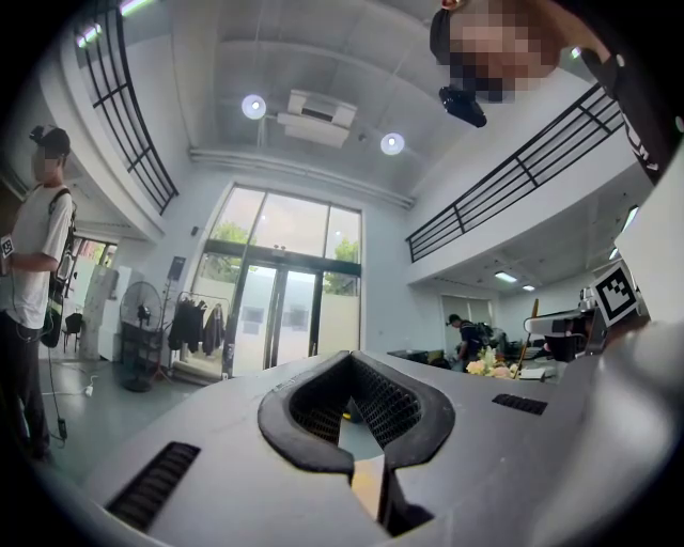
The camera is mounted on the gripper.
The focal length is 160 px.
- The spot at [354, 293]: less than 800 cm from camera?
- yes
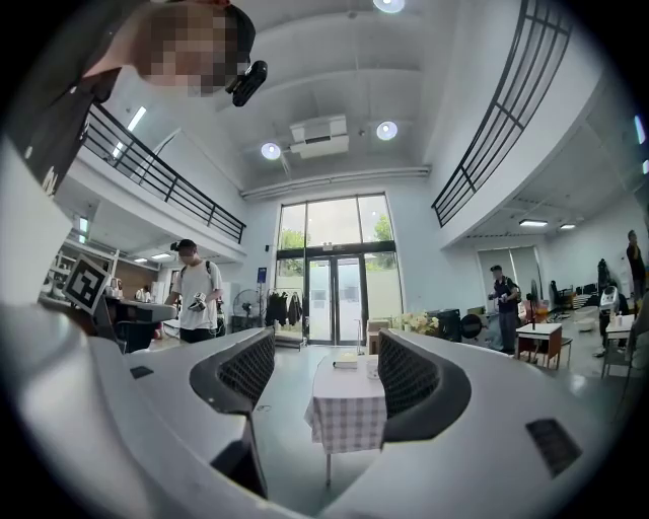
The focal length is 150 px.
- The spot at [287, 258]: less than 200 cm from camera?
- no
